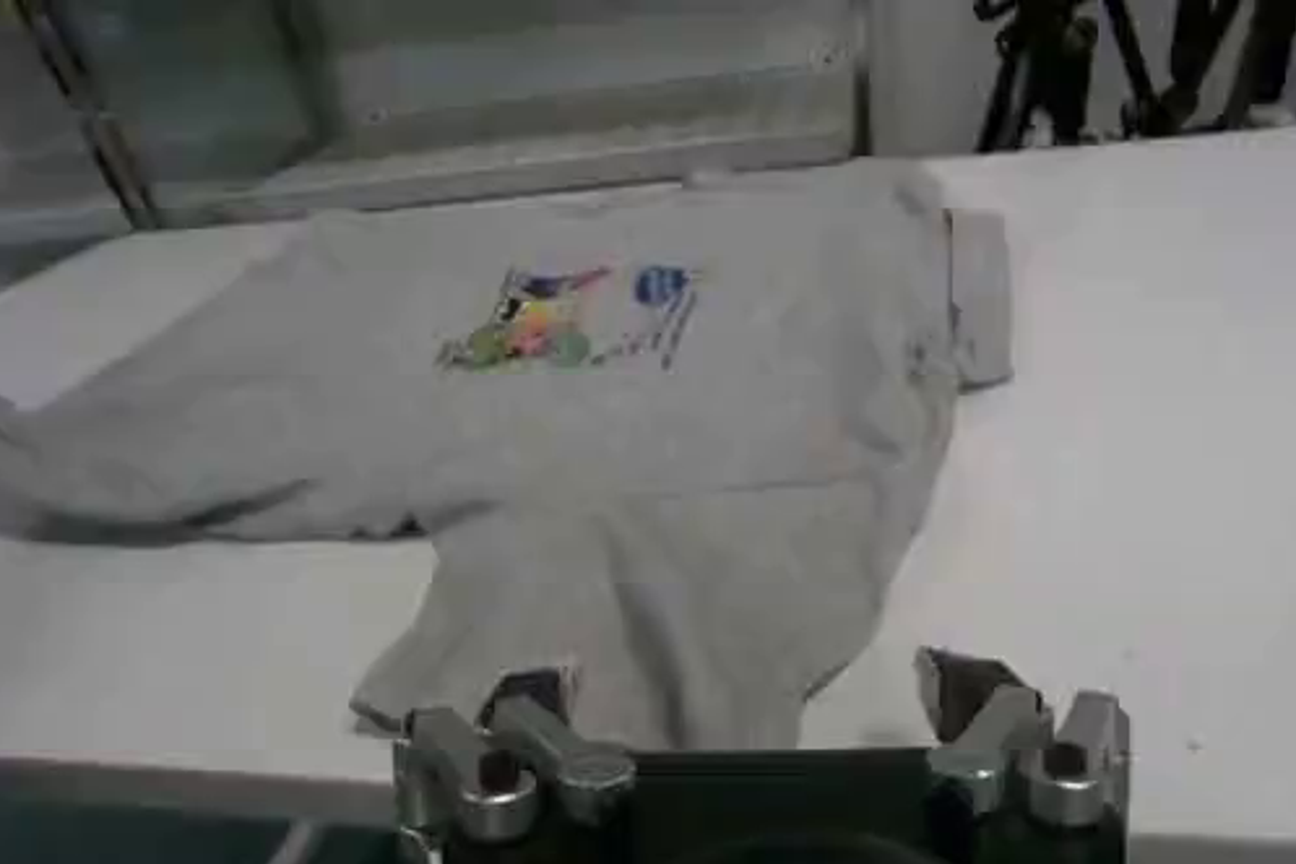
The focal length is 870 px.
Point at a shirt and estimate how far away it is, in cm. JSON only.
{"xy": [675, 391], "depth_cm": 43.2}
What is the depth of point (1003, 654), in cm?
26.7
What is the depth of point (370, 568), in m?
0.348
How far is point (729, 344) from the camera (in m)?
0.463
